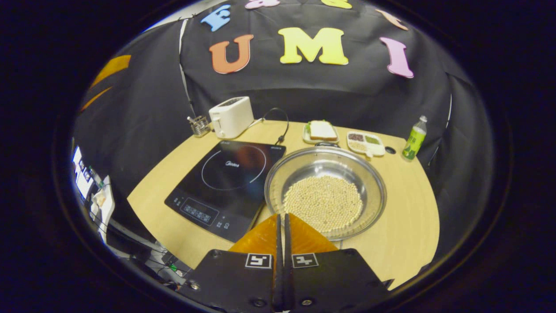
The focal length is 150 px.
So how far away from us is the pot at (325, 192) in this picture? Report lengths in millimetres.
337
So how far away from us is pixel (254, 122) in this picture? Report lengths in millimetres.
754
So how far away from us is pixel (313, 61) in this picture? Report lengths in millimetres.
558
